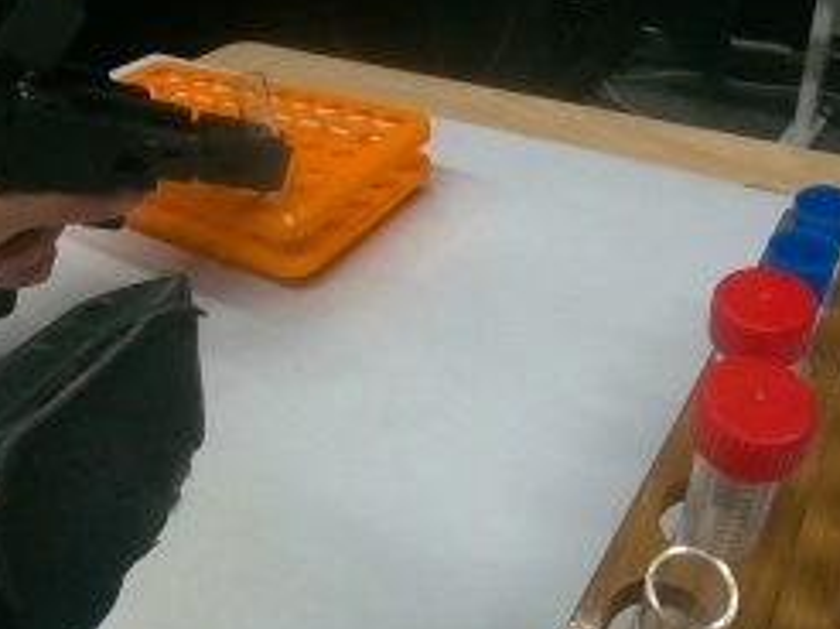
Operator: Relative to the red cap at (752, 408), which way is the orange rack at (274, 234) in the photo: right or left? Answer in JSON.
Robot: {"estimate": "left"}
Operator: Is the red cap at (752, 408) narrow enough for gripper fingers that max out at 0.3 inches? Answer in JSON.
Robot: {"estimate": false}
Operator: Moving the orange rack at (274, 234) so it sits at the red cap at (752, 408): farther from the camera, or closer to the camera? Answer in JSON.
Robot: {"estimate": "closer"}
Operator: In the wrist camera image, which vertical direction is the red cap at (752, 408) from the orange rack at (274, 234)? Reply with down or up. Answer in JSON.
Robot: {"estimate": "down"}
